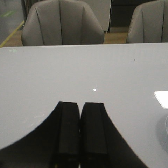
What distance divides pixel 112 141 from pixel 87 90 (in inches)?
18.50

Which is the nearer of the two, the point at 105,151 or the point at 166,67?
the point at 105,151

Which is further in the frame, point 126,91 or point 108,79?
point 108,79

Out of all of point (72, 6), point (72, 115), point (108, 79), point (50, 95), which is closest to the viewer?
point (72, 115)

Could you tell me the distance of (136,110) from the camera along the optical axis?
0.474 meters

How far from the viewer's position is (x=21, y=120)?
1.443 ft

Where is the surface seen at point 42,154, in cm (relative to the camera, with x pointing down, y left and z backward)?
(2.7, 1.6, -6.7)

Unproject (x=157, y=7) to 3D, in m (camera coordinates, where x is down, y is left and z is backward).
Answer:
(-0.457, -0.444, -1.025)

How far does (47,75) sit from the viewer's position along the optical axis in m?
0.628

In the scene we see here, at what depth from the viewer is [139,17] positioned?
1.006 m

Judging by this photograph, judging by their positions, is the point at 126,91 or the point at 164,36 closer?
the point at 126,91

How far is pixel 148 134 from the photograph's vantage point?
1.342 feet

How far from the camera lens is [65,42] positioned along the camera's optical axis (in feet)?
3.738

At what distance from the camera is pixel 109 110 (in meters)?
0.473

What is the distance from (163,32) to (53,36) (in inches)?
27.25

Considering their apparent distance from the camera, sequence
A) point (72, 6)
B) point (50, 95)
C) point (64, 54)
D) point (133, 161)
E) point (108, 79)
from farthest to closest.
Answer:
point (72, 6) > point (64, 54) > point (108, 79) > point (50, 95) > point (133, 161)

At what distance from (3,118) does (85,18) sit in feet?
2.687

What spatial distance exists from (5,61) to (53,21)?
0.475 metres

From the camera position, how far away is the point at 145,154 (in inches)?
14.34

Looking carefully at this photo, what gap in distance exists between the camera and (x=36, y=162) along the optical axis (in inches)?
2.48

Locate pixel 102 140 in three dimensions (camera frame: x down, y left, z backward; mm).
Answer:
(26, -8, -80)

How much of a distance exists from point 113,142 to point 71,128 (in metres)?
0.022

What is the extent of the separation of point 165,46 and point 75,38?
1.775ft
